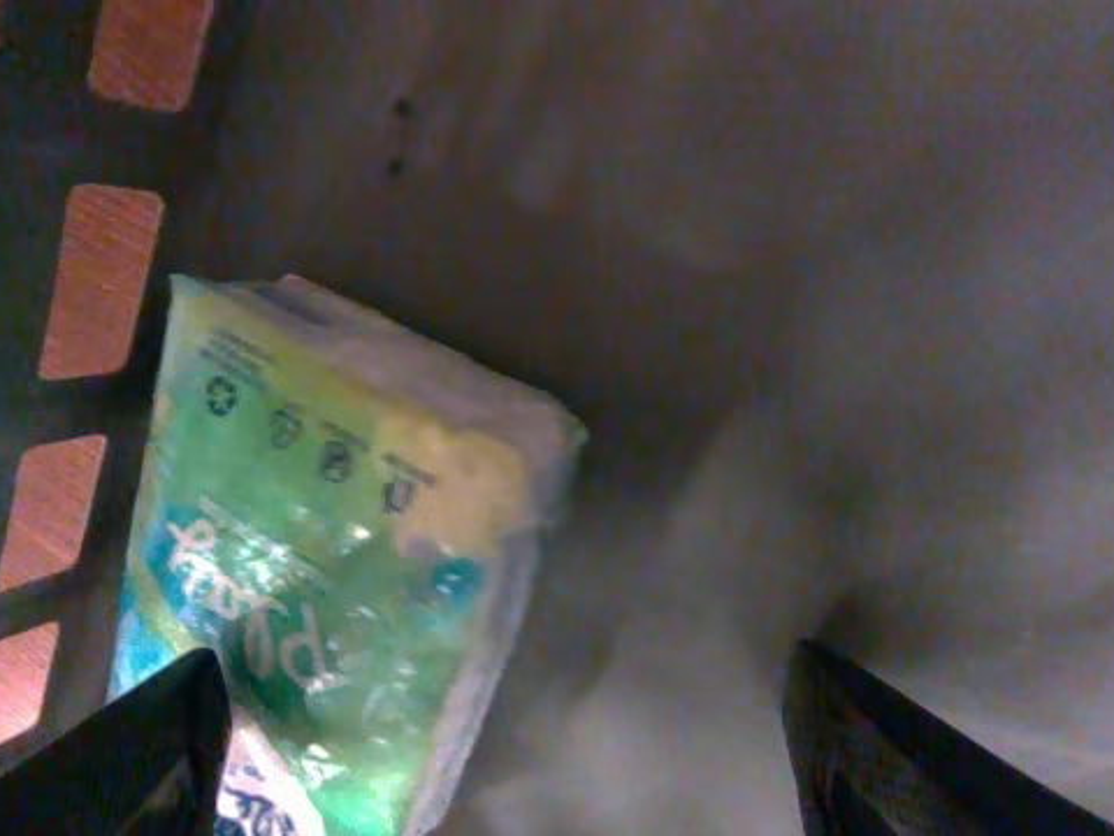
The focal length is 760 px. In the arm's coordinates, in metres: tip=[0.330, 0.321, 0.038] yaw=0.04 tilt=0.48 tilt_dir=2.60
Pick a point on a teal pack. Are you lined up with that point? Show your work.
Teal pack: pixel (358, 465)
Where the gripper would land: (506, 685)
Error right in the picture ≈ -0.011 m
Error up in the picture ≈ 0.031 m
Picture right, in the arm's axes = (cos(yaw), sin(yaw)) = (cos(0.04), sin(0.04)) = (0.999, 0.040)
Picture up, in the arm's axes = (-sin(yaw), cos(yaw)) = (-0.040, 0.999)
Move = error right × picture right + error up × picture up = -0.011 × (0.999, 0.040) + 0.031 × (-0.040, 0.999) = (-0.012, 0.031) m
Goal = tip + move = (0.330, 0.321) + (-0.012, 0.031) = (0.318, 0.352) m
Length of the move = √((-0.012)² + 0.031²) = 0.033 m
Lined up (within 0.02 m)? 0.033 ≥ 0.02, so no
